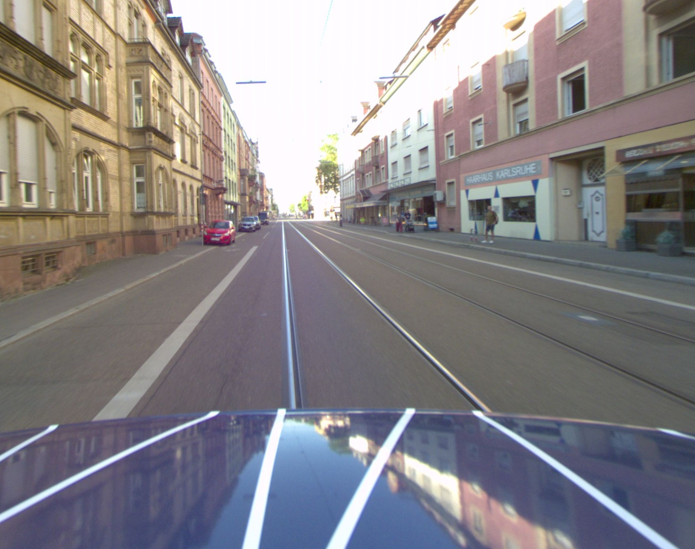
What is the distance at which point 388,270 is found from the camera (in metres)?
11.4

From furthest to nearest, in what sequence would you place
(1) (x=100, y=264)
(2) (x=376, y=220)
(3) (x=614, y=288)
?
1. (2) (x=376, y=220)
2. (1) (x=100, y=264)
3. (3) (x=614, y=288)

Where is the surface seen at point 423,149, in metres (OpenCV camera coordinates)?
(5.82, -10.06, 30.90)

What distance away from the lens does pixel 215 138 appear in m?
34.8

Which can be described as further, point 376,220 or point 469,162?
point 376,220

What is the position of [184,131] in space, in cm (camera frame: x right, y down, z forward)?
(-1128, -978, 2378)

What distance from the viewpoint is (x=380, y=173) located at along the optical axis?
1722 inches

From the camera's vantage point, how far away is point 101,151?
12.3m

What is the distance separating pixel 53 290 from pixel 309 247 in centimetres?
1167

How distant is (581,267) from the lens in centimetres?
1199

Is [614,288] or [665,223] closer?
[614,288]

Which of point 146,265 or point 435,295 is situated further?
point 146,265

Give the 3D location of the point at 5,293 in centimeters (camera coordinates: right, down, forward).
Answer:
(-669, 44, 653)

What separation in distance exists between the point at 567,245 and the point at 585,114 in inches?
196

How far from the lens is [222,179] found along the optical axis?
39.7 metres

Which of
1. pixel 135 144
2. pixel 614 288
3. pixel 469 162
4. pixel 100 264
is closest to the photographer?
pixel 614 288

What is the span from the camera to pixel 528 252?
15.3 metres

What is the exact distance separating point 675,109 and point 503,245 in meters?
7.33

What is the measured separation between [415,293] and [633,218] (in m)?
9.69

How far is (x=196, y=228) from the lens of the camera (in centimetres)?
2696

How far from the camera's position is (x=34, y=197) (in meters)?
7.65

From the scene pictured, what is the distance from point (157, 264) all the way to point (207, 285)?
531 centimetres

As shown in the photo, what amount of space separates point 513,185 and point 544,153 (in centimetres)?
257
